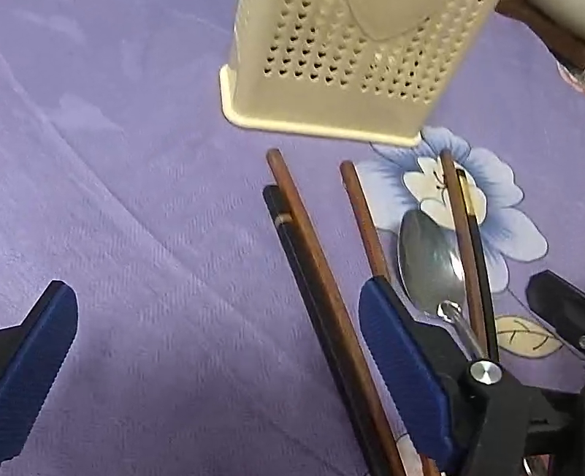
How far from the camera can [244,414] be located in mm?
156

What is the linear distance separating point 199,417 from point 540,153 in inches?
12.99

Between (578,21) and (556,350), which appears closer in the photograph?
(556,350)

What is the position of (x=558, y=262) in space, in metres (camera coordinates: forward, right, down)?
(0.259, 0.176, 0.023)

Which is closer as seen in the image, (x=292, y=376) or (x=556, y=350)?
(x=292, y=376)

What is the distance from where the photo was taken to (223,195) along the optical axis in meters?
0.215

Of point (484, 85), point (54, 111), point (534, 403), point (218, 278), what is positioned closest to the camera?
point (534, 403)

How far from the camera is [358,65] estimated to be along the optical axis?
22.9cm

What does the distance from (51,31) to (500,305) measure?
0.334 m

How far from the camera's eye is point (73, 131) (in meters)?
0.209

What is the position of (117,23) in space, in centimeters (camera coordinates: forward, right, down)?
(27.8, -12.4, -15.3)

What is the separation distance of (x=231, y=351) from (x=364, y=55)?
16.2 cm

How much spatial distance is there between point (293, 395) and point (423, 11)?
190 mm

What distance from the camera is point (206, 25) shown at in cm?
30.7

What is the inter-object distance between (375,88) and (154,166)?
131 mm

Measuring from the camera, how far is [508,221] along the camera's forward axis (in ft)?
0.885

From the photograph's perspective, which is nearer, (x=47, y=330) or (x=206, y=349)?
(x=47, y=330)

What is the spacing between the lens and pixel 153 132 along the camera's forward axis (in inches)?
8.89

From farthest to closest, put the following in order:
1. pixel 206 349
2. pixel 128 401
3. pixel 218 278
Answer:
pixel 218 278, pixel 206 349, pixel 128 401

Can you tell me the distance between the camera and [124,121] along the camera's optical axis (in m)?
0.224

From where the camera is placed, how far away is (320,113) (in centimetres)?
25.5

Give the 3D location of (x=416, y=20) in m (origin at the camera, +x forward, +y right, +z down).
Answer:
(0.208, 0.068, -0.109)

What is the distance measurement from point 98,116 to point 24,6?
15.0 cm
